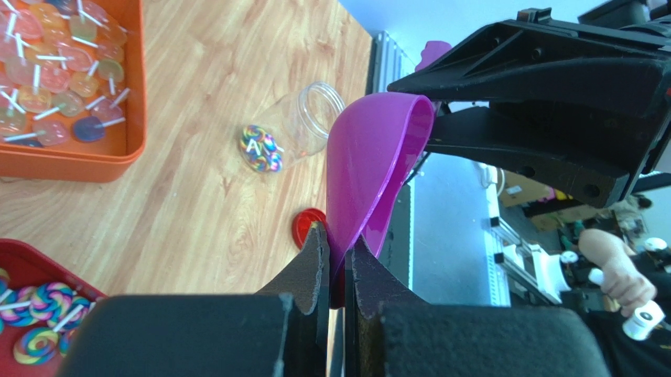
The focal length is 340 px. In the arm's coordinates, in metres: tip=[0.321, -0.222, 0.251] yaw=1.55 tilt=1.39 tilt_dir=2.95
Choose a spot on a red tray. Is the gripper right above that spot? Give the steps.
Red tray: pixel (33, 270)
Where the gripper would land: (160, 293)
Gap right in the picture ≈ -0.093 m
Gap up in the picture ≈ 0.004 m
Picture right, in the arm's axes = (cos(yaw), sin(yaw)) = (cos(1.55), sin(1.55)) = (0.021, 1.000)
Picture up, in the arm's axes = (-sin(yaw), cos(yaw)) = (-1.000, 0.021)
Move = gap right × picture right + gap up × picture up = -0.093 × (0.021, 1.000) + 0.004 × (-1.000, 0.021) = (-0.006, -0.093) m
Target = tip + move = (0.321, -0.222) + (-0.006, -0.093) = (0.315, -0.315) m
Length of the move = √((-0.006)² + (-0.093)²) = 0.093 m
Lined up (within 0.02 m)? 0.093 ≥ 0.02, so no
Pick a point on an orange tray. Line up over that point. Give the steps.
Orange tray: pixel (96, 161)
Where the gripper would land: (160, 293)
Gap right in the picture ≈ -0.083 m
Gap up in the picture ≈ 0.083 m
Picture right, in the arm's axes = (cos(yaw), sin(yaw)) = (cos(1.55), sin(1.55)) = (0.021, 1.000)
Picture up, in the arm's axes = (-sin(yaw), cos(yaw)) = (-1.000, 0.021)
Move = gap right × picture right + gap up × picture up = -0.083 × (0.021, 1.000) + 0.083 × (-1.000, 0.021) = (-0.085, -0.081) m
Target = tip + move = (0.321, -0.222) + (-0.085, -0.081) = (0.236, -0.303) m
Length of the move = √((-0.085)² + (-0.081)²) = 0.117 m
Already lined up (within 0.02 m)? 0.117 ≥ 0.02, so no
